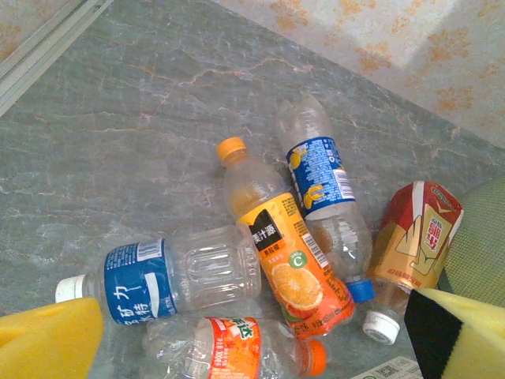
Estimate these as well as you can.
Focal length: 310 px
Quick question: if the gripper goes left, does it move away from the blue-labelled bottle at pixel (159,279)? No
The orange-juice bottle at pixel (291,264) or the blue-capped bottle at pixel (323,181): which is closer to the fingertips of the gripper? The orange-juice bottle
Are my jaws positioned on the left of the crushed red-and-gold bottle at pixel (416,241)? Yes
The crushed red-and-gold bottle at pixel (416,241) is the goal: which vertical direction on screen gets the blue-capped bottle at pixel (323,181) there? Down
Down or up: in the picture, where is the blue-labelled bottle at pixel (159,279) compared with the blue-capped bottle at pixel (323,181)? Down
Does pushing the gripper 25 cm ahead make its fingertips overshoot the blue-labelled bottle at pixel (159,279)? Yes
